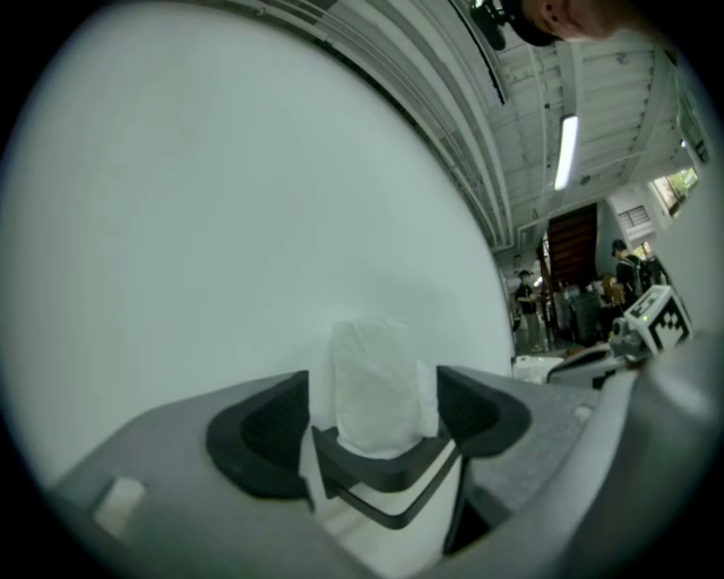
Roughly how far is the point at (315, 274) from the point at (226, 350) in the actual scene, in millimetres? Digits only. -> 108
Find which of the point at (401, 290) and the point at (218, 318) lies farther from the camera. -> point at (401, 290)
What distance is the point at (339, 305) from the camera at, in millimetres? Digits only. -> 189
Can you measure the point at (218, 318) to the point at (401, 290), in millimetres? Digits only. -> 251
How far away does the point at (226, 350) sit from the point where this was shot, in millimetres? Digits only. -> 102
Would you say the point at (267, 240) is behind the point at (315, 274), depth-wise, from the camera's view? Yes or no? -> no
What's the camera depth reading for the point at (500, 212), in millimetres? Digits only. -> 2135
